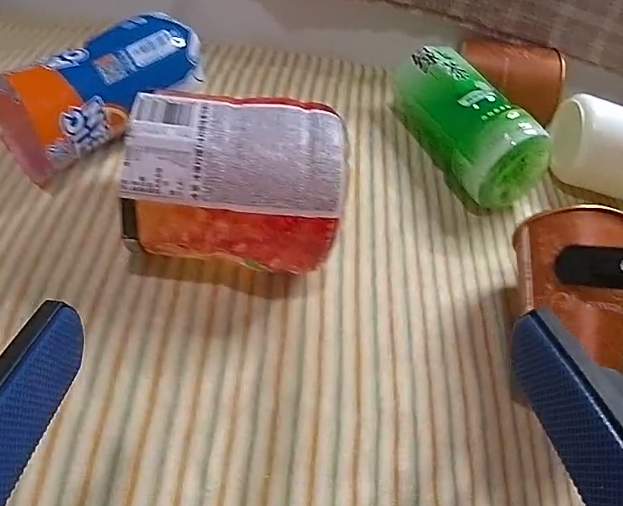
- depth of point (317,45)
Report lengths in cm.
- About 41.8 centimetres
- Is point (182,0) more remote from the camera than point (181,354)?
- Yes
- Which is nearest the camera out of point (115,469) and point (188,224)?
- Point (115,469)
